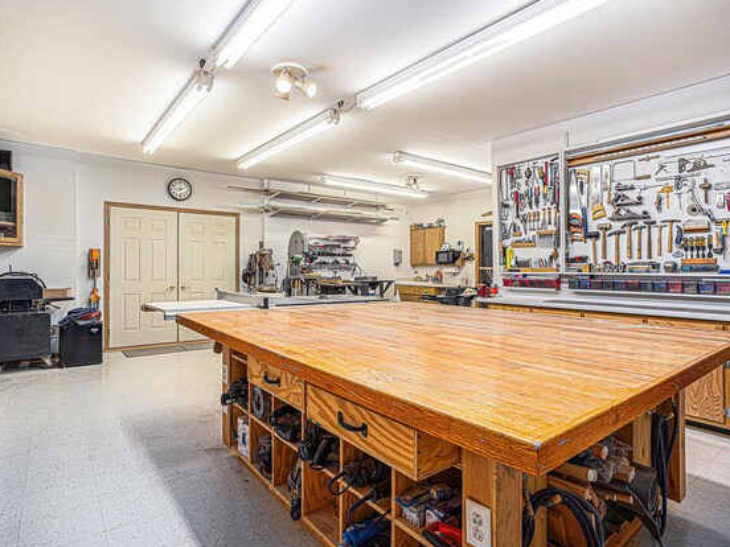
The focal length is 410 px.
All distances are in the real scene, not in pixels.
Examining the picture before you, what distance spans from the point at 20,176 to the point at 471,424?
6.55 m

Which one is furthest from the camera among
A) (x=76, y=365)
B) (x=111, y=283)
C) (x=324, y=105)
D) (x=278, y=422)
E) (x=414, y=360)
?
(x=111, y=283)

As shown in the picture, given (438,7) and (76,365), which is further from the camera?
(76,365)

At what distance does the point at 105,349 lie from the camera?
6.21m

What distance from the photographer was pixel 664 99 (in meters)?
3.72

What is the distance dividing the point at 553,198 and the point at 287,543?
4216mm

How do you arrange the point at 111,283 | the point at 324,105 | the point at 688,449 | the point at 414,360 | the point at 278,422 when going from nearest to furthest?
the point at 414,360
the point at 278,422
the point at 688,449
the point at 324,105
the point at 111,283

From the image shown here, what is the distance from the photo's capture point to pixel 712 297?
11.4ft

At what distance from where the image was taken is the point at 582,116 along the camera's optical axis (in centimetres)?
432

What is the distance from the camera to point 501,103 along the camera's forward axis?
13.1 feet

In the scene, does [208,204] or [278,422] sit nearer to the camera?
[278,422]

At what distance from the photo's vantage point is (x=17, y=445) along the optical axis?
2961 mm

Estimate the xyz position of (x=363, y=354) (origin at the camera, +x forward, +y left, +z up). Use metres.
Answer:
(1.47, 0.01, -0.29)

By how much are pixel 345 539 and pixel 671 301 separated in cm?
376

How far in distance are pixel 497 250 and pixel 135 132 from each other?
4640 mm

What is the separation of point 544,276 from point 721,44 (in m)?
2.51

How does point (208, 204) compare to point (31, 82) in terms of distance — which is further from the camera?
point (208, 204)

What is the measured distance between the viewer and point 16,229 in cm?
519

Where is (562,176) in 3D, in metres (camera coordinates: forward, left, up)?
(4.45, -2.19, 1.08)

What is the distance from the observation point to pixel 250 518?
6.85 ft

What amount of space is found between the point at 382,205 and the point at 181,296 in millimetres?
4211

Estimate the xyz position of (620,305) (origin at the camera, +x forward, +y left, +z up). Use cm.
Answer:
(381, -244, -31)

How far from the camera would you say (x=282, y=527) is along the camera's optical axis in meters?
2.00
